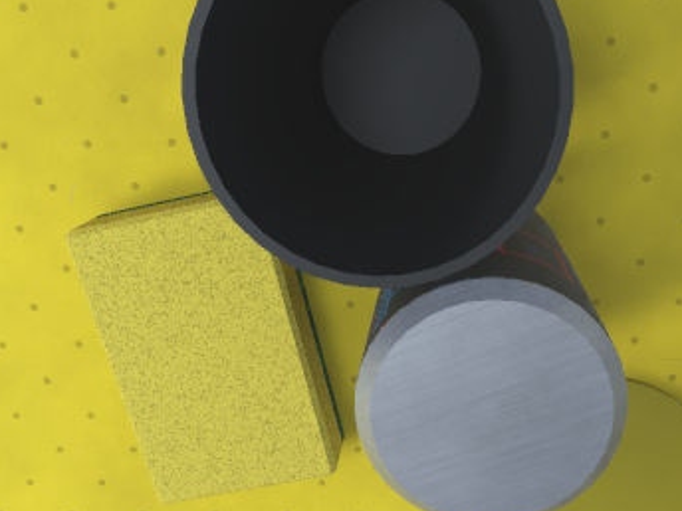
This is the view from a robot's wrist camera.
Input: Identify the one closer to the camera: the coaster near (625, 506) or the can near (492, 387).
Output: It looks like the can is nearer.
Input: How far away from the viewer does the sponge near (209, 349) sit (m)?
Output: The camera is 0.303 metres from the sponge near (209, 349).
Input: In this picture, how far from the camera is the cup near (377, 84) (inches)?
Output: Roughly 11.8 inches.
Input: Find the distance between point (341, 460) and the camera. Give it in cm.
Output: 34.1 centimetres, roughly.
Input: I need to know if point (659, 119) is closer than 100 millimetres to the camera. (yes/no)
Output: no
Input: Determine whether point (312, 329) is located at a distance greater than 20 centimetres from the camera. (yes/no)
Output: yes
